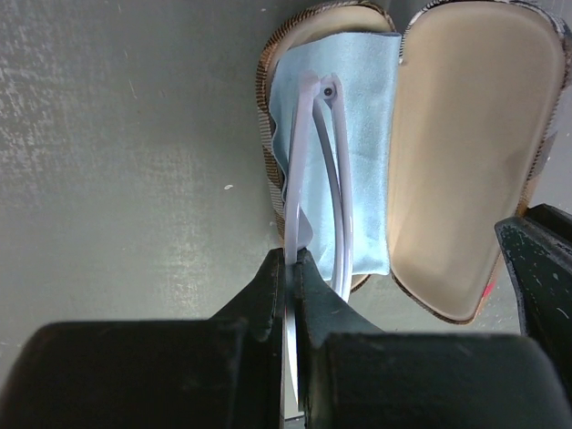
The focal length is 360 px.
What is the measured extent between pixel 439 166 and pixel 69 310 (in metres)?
0.205

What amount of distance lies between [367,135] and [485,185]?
0.051 metres

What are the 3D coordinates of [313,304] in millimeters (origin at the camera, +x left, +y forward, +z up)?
(-7, 88, -22)

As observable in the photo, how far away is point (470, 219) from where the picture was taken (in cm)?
14.7

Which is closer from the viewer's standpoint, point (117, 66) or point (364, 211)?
point (117, 66)

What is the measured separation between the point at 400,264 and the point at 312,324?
0.131 meters

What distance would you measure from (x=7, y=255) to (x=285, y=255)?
0.137 metres

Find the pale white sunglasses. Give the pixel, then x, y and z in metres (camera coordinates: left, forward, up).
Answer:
(300, 168), at (-0.004, 0.112, 0.015)

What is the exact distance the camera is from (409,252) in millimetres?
184

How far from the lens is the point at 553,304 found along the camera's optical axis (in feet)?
0.385

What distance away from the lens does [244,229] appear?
0.635 ft

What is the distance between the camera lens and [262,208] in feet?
0.616

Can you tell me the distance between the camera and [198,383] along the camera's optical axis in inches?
1.21

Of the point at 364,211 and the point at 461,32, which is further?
the point at 364,211

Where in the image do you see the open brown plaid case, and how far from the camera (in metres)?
(467, 149), 0.135 metres

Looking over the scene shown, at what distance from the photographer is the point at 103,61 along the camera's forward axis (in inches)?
5.05

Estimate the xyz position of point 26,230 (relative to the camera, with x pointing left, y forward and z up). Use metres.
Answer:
(0.118, 0.161, -0.007)

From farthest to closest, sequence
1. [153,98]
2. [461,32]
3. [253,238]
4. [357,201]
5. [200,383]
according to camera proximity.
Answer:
[253,238]
[357,201]
[153,98]
[461,32]
[200,383]

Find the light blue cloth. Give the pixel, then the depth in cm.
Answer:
[367,140], 15.7 cm

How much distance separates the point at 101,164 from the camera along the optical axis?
151mm
